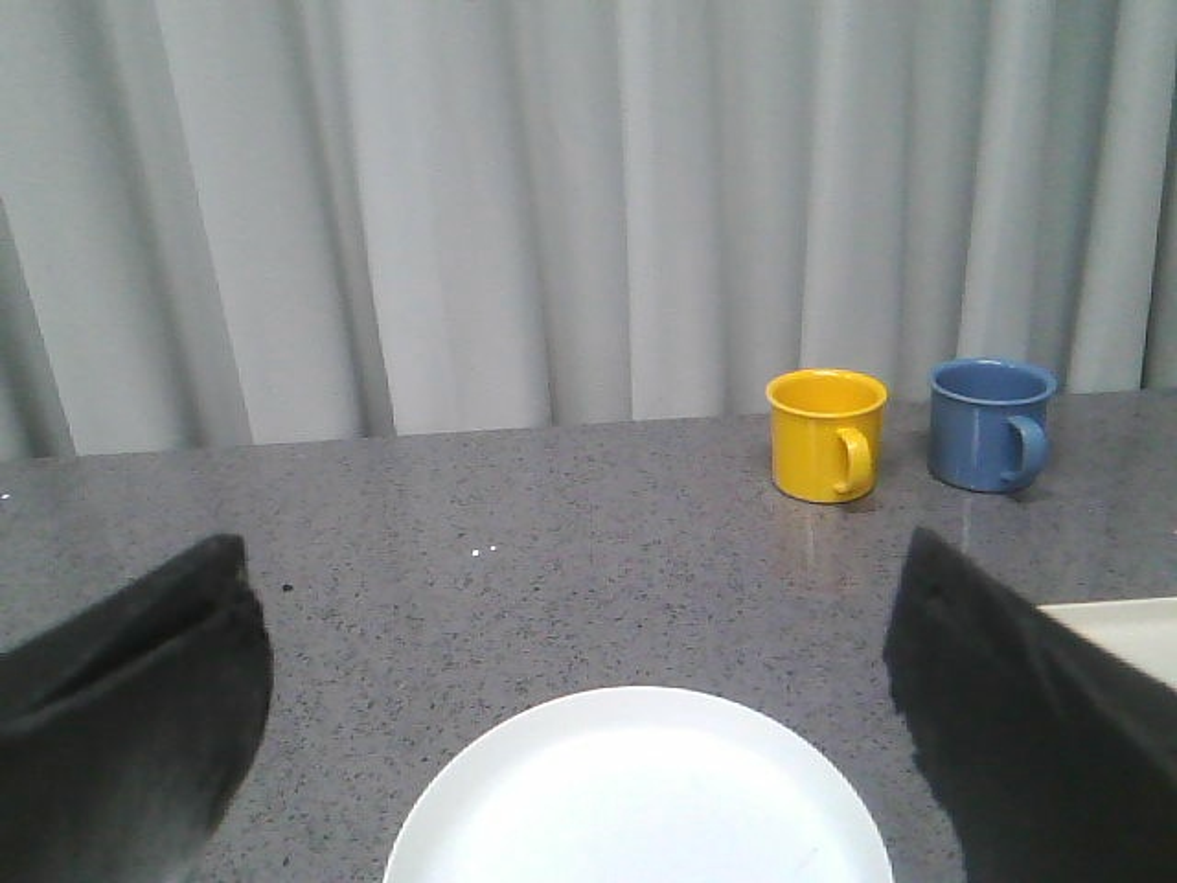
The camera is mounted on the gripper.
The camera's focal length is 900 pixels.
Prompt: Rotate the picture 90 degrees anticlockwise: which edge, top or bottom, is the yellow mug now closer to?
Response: top

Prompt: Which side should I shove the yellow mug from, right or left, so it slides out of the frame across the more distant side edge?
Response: right

